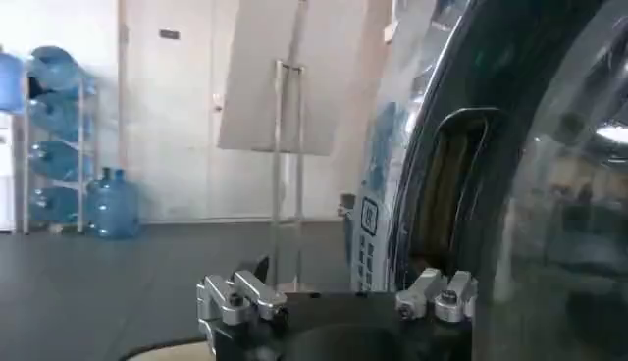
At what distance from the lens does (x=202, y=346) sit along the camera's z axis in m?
0.696
